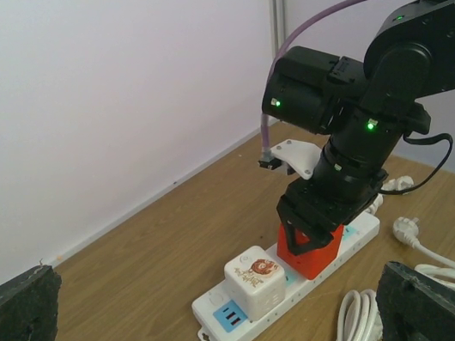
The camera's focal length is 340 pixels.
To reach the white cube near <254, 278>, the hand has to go right.
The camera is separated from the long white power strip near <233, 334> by 39.7 centimetres.
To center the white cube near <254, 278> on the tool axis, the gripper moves 4.6 centimetres right and 21.4 centimetres down.
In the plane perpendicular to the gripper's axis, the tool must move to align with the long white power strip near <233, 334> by 2.3 centimetres right and 28.1 centimetres down.
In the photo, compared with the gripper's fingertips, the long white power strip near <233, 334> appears lower.
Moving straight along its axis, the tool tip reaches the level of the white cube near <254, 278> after 22.1 centimetres.
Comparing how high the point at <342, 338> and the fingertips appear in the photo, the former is lower.
